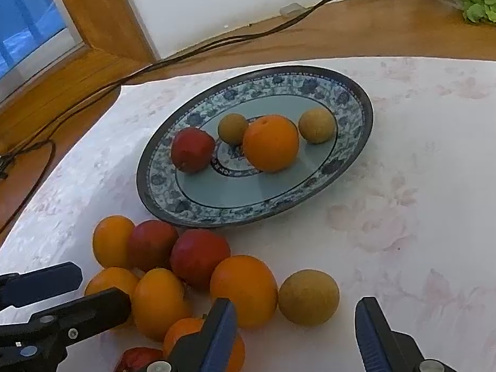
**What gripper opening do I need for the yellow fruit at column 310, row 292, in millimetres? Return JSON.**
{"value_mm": 26}

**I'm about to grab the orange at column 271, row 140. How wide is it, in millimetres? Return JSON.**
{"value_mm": 35}

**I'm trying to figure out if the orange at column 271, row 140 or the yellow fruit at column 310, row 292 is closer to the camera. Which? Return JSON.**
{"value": "yellow fruit"}

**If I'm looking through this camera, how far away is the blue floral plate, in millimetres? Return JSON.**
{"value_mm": 208}

